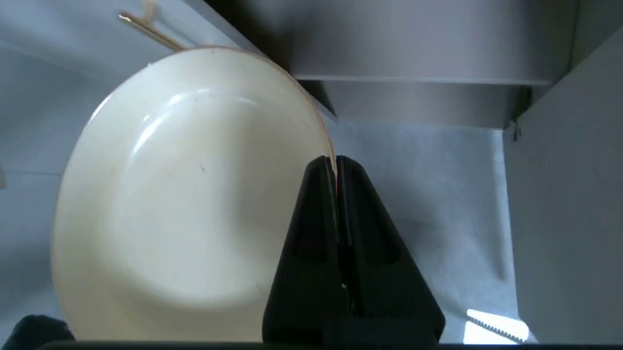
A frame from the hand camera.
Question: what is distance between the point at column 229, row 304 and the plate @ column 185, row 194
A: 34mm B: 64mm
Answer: B: 64mm

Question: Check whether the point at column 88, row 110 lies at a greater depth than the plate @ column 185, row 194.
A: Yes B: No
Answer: A: Yes

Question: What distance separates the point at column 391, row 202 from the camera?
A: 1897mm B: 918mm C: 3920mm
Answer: B: 918mm

